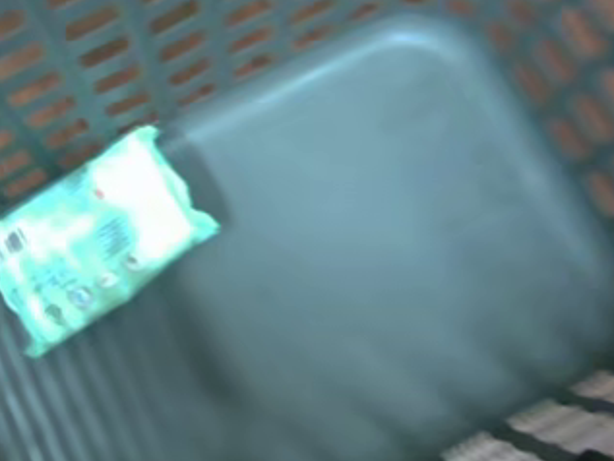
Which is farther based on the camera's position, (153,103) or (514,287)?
(514,287)

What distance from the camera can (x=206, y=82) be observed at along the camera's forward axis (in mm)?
349

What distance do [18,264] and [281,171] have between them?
0.524 ft

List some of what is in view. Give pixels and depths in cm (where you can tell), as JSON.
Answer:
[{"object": "small green-and-white packet", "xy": [90, 239], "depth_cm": 33.1}, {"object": "grey mesh basket", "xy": [403, 285]}]

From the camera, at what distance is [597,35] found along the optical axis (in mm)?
312

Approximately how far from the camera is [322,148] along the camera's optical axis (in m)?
0.380

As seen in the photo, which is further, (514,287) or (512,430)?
(514,287)

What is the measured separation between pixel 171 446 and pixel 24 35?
0.722ft

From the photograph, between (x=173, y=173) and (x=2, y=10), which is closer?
(x=2, y=10)

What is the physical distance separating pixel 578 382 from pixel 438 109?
167 mm

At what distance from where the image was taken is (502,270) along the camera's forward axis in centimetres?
36.9

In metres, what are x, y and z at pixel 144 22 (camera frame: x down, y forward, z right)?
(-0.094, 0.282, -0.074)

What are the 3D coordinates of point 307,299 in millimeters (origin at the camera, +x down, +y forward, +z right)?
(39, 357, -1)

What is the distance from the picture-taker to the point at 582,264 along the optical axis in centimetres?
37.1

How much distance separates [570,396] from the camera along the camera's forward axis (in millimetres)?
338

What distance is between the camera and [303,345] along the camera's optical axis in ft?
1.151

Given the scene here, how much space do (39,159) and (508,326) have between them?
0.270 meters

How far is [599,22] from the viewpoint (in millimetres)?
308
